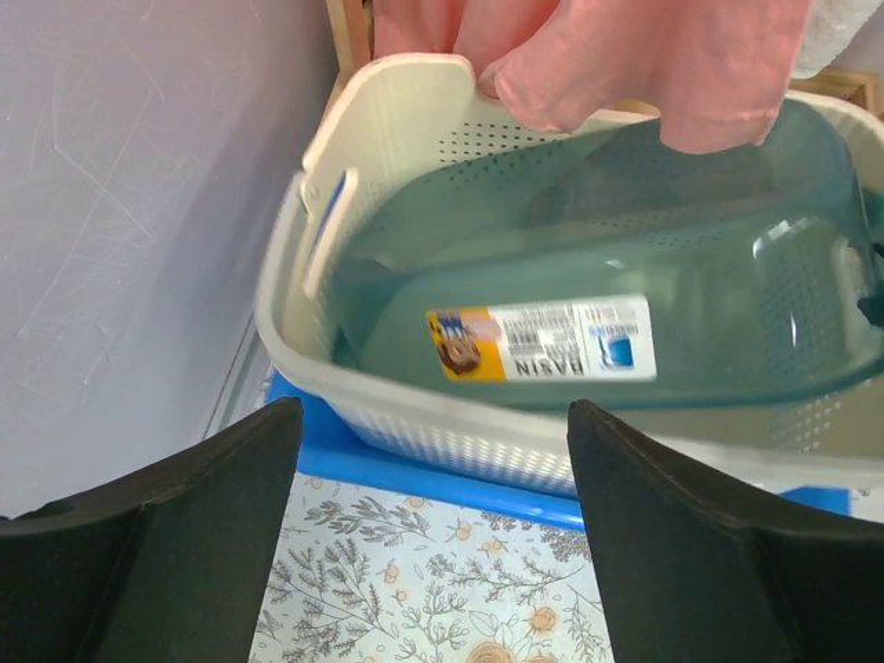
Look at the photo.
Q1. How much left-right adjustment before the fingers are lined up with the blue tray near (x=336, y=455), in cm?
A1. left: 6.8

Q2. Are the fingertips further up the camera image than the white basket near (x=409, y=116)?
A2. no

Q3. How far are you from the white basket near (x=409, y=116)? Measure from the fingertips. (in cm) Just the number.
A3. 32.8

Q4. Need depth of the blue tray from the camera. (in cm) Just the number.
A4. 35.8

